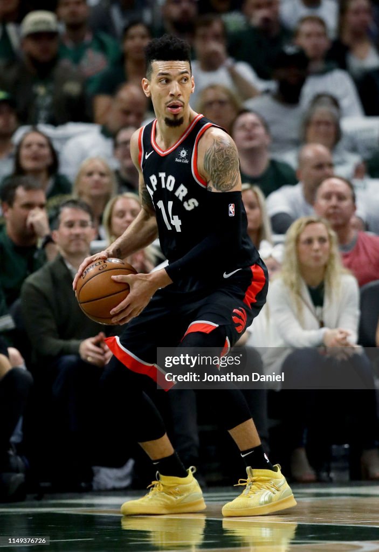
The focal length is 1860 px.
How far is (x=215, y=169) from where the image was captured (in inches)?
354

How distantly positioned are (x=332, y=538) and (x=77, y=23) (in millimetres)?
16497

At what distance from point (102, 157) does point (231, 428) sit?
32.7 ft

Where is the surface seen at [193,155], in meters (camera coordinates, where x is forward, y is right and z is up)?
(9.27, 0.02, 0.60)

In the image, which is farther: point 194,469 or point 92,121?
point 92,121

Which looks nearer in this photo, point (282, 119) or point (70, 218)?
point (70, 218)

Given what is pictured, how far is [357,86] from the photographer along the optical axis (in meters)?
24.1

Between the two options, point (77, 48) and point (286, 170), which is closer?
point (286, 170)

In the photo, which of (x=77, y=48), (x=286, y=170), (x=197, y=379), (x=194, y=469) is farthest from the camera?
(x=77, y=48)

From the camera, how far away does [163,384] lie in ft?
32.1

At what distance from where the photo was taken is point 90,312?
9.30 m

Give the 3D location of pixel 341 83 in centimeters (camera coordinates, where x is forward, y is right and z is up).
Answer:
(2323, 190, 240)

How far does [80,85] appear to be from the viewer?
2134 cm

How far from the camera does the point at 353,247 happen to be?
15.7m

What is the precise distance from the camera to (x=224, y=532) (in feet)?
25.3

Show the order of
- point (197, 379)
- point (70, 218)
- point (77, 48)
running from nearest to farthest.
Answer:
point (197, 379) → point (70, 218) → point (77, 48)

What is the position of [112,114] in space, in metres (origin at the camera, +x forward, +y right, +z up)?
(20.37, -0.84, 1.78)

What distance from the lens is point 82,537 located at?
7578 millimetres

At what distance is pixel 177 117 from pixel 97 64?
45.0 ft

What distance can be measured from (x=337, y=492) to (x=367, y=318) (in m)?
2.74

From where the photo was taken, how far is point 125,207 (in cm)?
1477

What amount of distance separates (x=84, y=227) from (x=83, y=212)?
22 centimetres

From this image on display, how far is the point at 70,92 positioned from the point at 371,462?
8678 mm
